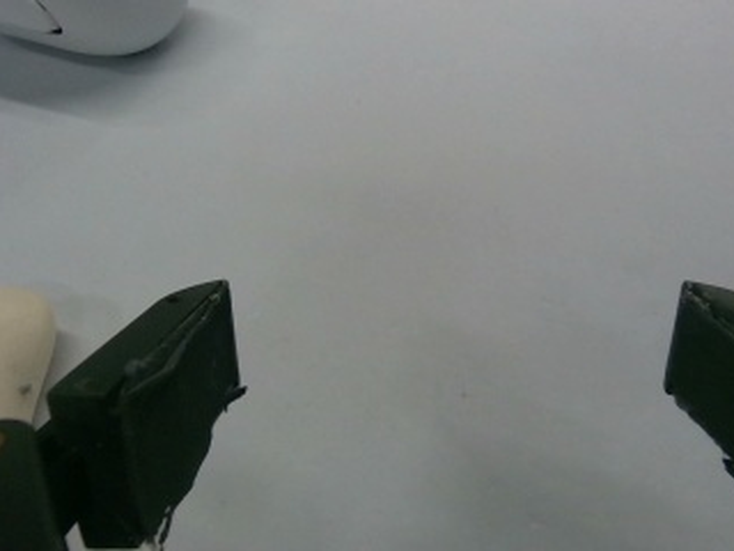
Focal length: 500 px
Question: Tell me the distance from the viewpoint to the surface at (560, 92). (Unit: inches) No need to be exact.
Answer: 9 inches.

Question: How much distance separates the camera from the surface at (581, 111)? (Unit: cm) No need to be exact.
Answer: 22 centimetres.

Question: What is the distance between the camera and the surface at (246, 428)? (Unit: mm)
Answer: 152 millimetres.

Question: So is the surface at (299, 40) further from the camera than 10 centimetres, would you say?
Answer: Yes.

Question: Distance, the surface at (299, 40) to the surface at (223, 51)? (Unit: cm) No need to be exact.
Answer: 4 centimetres.

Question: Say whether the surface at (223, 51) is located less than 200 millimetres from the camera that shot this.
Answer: No.

